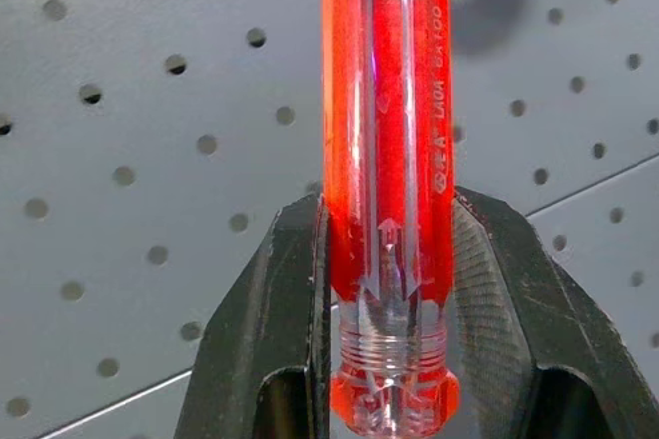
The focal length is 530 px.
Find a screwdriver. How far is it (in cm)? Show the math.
Location: (387, 68)
Edge pixels: (327, 207), (451, 204)
Apparent size = √((451 - 327)² + (207 - 204)²) = 124 px
Physical size ≈ 2.2 cm
Depth = focal length × physical size / apparent size = 530 × 2.2 / 124 = 9.4 cm
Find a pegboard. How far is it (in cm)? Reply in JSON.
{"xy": [118, 19], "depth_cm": 15.0}
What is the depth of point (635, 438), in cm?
5.3
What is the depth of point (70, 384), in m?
0.15
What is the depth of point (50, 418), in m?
0.15
